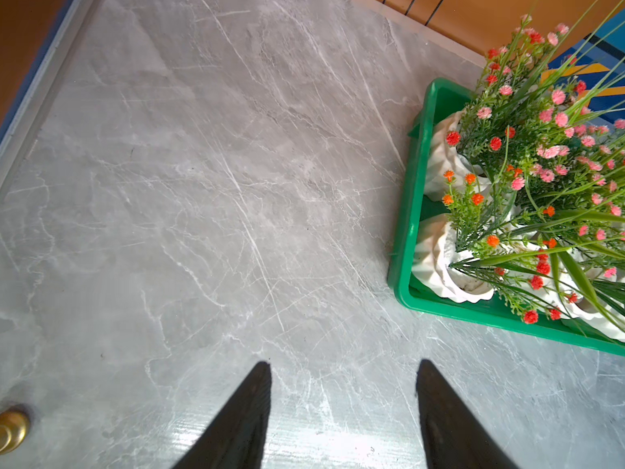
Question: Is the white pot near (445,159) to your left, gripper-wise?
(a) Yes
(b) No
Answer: b

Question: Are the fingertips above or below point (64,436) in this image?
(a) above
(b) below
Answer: a

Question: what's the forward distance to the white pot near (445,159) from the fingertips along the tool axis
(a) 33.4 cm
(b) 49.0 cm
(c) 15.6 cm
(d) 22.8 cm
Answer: d

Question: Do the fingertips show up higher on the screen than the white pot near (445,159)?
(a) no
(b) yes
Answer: a

